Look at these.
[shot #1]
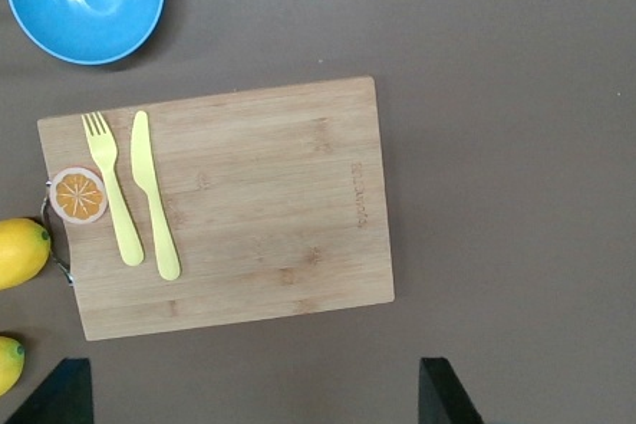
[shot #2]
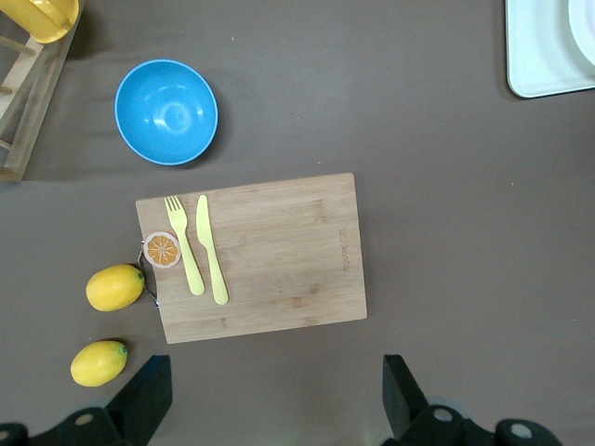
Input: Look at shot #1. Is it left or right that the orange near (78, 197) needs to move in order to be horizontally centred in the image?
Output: Right
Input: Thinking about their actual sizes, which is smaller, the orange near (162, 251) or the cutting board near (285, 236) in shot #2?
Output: The orange
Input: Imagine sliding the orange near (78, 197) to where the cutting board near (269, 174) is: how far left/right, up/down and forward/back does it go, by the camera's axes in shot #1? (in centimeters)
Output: 18.8 cm right, 2.3 cm up and 0.6 cm forward
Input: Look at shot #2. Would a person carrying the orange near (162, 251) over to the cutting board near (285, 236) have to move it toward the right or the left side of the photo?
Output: Right
